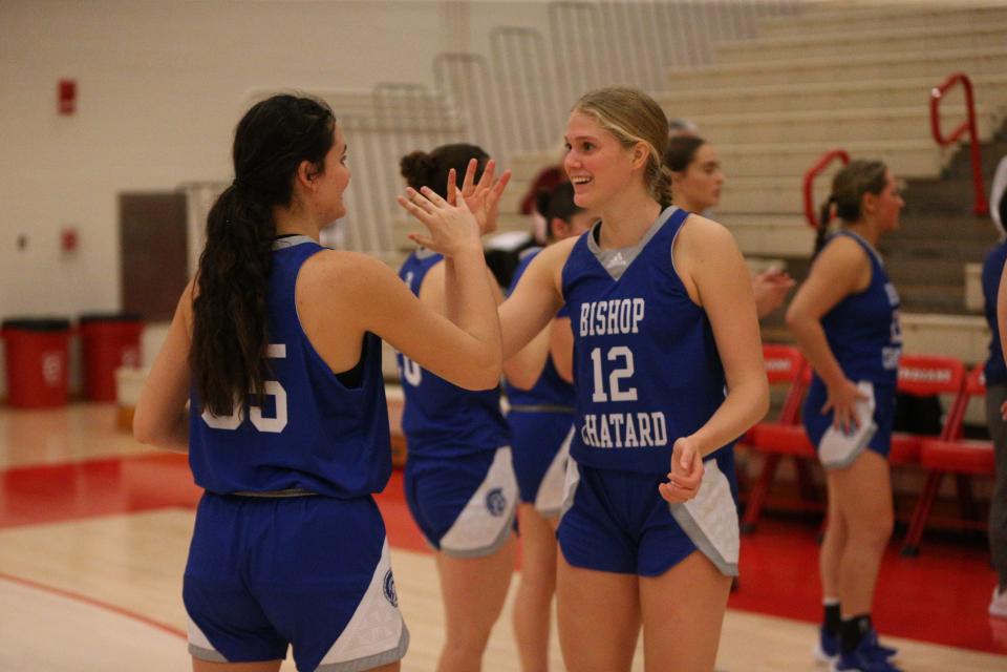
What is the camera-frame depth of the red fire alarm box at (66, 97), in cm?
2440.6
